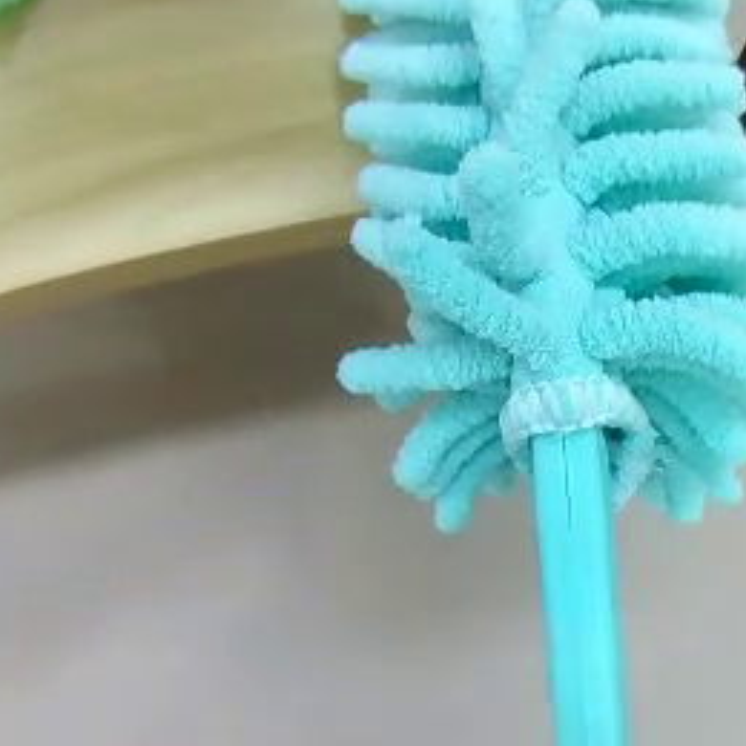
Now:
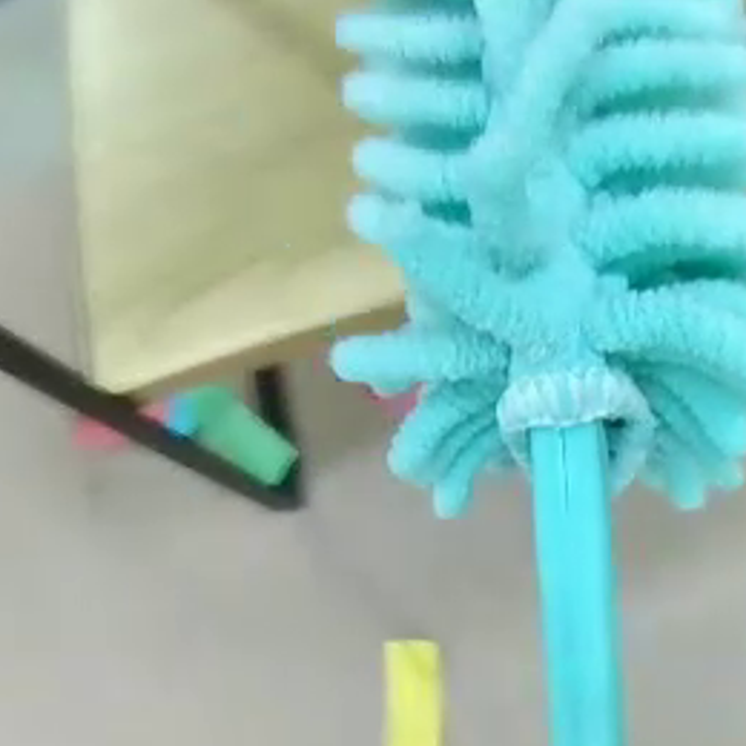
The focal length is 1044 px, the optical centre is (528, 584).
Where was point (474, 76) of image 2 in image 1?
moved
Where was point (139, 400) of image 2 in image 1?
out of view
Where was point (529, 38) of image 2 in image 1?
moved
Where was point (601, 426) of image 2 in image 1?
moved
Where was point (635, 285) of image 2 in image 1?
moved
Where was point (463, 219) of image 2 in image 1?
moved
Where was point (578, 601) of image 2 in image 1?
moved
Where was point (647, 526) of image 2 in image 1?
out of view
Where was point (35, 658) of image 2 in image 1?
out of view
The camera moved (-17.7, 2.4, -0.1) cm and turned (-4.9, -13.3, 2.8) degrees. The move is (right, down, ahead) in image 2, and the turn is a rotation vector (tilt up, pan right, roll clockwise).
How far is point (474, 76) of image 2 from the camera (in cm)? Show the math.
Same point in image 1: it moved, so can't triangulate
Estimated depth: about 12.6 cm
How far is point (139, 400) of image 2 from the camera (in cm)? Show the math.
Same point in image 1: out of view, so can't triangulate
Estimated depth: about 26.3 cm
